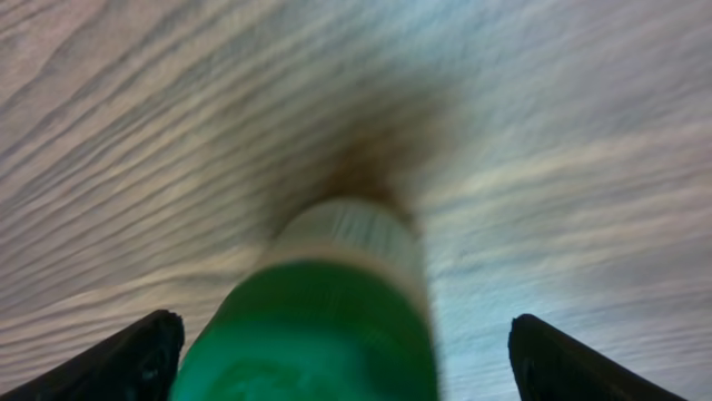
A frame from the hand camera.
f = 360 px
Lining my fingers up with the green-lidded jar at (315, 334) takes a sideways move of 0.8 cm left.
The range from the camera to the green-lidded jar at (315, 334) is 7.8 cm.
